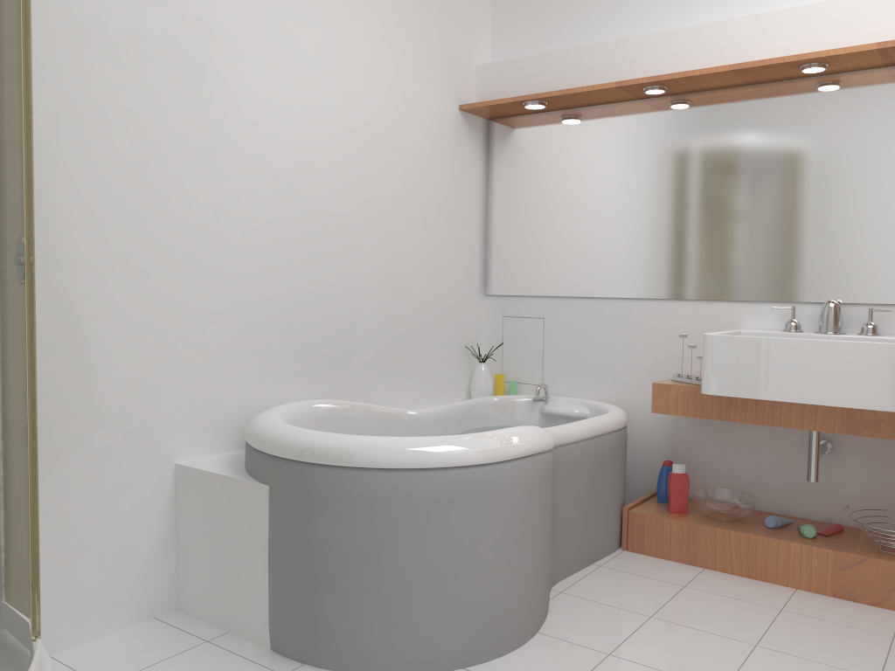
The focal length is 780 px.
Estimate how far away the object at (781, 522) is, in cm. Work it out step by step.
Opposite edges: (764, 520), (794, 522)
Physical size: about 11.8 cm
Size in the image = sqrt((794 - 764)^2 + (522 - 520)^2) = 30 px
Depth = focal length * physical size / size in the image = 780 * 11.8 / 30 = 306.8 cm
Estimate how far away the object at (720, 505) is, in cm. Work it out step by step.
Opposite edges: (692, 492), (755, 501)
Physical size: about 25.7 cm
Size in the image = sqrt((755 - 692)^2 + (501 - 492)^2) = 64 px
Depth = focal length * physical size / size in the image = 780 * 25.7 / 64 = 313.2 cm
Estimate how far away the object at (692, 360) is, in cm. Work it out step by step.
Opposite edges: (686, 334), (678, 381)
Physical size: about 19.6 cm
Size in the image = sqrt((686 - 678)^2 + (381 - 334)^2) = 48 px
Depth = focal length * physical size / size in the image = 780 * 19.6 / 48 = 318.5 cm
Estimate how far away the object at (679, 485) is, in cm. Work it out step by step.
Opposite edges: (679, 463), (677, 513)
Physical size: about 20.6 cm
Size in the image = sqrt((679 - 677)^2 + (513 - 463)^2) = 50 px
Depth = focal length * physical size / size in the image = 780 * 20.6 / 50 = 321.4 cm
